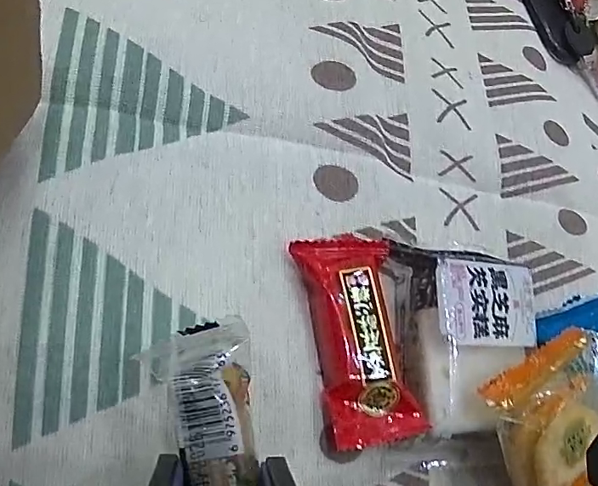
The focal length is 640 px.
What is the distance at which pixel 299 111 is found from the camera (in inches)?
9.45

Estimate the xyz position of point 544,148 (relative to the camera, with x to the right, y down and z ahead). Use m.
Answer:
(0.119, -0.047, 0.289)

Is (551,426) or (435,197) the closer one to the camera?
(551,426)

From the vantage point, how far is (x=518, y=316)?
0.222 meters

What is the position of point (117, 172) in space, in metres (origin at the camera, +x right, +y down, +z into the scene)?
(-0.059, -0.024, 0.203)

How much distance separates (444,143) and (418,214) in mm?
39

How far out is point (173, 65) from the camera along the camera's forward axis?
0.741 feet

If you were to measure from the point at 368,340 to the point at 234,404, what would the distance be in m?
0.074

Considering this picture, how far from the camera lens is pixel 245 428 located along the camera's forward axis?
139 millimetres

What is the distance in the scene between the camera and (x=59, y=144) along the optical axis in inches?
7.82

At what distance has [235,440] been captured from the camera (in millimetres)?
136

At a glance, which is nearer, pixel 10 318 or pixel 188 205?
pixel 10 318

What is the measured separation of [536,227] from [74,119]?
197 mm

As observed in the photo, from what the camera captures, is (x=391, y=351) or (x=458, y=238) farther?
(x=458, y=238)

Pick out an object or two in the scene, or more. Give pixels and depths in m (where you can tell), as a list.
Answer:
- clear-wrapped snack bar [213, 425]
- red packet [360, 340]: 0.203 m
- white packet [474, 331]: 0.211 m

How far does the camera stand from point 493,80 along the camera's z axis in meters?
0.292

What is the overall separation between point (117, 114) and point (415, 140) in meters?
0.121

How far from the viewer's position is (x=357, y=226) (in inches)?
9.23
